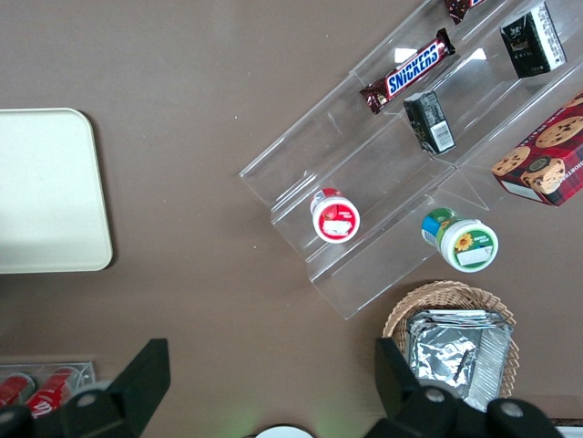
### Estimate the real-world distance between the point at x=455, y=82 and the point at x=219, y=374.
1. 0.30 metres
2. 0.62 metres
2

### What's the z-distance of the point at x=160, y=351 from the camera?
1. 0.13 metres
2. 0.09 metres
1

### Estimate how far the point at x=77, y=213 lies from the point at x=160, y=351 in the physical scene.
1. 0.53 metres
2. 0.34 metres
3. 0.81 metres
1

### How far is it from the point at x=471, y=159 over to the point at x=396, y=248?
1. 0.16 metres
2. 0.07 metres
1

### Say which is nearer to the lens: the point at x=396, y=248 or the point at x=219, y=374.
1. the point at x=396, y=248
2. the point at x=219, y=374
1

